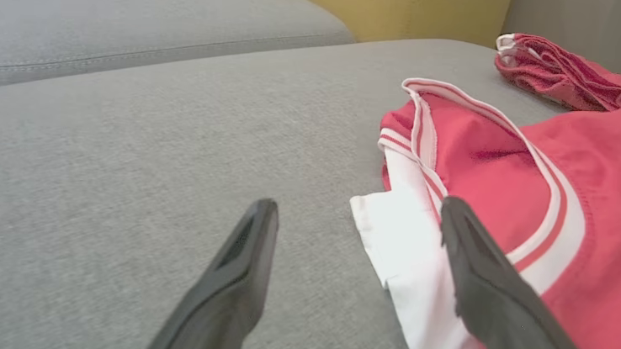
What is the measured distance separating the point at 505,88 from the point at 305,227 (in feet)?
0.973

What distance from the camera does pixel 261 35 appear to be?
615 millimetres

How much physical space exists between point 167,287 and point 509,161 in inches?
7.01

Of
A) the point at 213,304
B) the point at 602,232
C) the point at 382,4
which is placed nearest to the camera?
the point at 213,304

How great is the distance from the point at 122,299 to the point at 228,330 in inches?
4.13

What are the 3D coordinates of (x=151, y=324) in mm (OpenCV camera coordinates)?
(-58, 55, 157)

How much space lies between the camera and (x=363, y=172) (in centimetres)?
24.8

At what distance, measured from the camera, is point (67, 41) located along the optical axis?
506mm

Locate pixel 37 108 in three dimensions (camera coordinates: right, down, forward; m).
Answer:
(-0.176, -0.043, 0.284)

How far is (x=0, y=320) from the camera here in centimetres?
15.4

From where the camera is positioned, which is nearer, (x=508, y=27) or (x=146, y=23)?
(x=146, y=23)

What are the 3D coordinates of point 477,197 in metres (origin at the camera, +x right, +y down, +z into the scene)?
(0.083, 0.011, 0.198)

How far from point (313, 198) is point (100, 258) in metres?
0.101

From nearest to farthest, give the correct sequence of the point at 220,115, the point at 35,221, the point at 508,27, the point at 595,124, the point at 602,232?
the point at 602,232, the point at 35,221, the point at 595,124, the point at 220,115, the point at 508,27

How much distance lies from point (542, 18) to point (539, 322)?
879 mm

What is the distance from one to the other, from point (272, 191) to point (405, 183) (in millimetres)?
70

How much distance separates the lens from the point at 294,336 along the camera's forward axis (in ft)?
0.517

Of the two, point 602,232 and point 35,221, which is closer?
point 602,232

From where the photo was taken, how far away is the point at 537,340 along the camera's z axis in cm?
6.5

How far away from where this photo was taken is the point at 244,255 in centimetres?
8.8

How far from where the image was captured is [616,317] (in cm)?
14.3

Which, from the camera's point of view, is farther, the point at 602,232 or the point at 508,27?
the point at 508,27

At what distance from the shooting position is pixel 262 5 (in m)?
0.664
